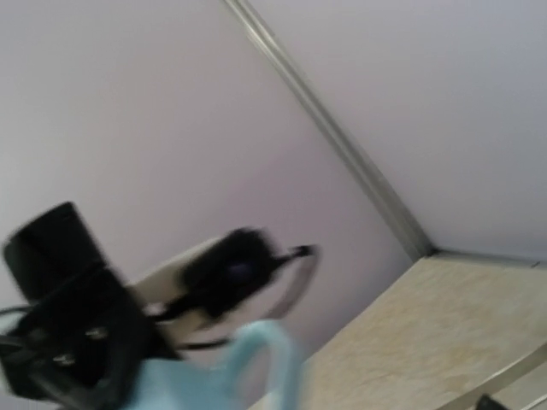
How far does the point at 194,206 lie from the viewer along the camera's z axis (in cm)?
77.3

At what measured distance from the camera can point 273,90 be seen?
2.702ft

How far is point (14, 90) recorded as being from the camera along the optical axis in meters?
0.713

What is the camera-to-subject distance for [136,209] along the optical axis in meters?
0.749

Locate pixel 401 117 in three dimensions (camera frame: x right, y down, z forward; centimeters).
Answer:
(20.2, -13.4, 64.3)

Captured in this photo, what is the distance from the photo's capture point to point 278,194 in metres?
0.809

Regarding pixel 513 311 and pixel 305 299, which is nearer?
pixel 513 311

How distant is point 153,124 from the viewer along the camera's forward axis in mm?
768

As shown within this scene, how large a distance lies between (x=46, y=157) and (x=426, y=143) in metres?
0.636

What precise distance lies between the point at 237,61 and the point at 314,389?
0.602 m

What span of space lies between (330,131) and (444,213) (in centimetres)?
26.5

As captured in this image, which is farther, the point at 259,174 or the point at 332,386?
the point at 259,174

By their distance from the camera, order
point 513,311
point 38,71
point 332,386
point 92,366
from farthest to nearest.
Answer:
point 38,71 > point 332,386 > point 513,311 > point 92,366

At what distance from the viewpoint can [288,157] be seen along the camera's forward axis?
819 mm

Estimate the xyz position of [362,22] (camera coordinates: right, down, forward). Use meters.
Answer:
(0.130, -0.254, 0.571)

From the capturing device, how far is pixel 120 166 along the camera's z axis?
74.8 centimetres

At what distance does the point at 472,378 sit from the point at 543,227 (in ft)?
0.743

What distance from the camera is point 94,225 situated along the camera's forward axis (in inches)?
28.73

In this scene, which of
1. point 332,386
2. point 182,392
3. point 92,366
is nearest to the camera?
point 182,392

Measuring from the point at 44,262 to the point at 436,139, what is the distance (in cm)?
52.9

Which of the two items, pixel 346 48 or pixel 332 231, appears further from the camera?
pixel 332 231

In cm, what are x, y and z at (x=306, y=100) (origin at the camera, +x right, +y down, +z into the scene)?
(7.1, -20.1, 82.2)

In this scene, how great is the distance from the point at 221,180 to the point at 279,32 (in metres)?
0.299
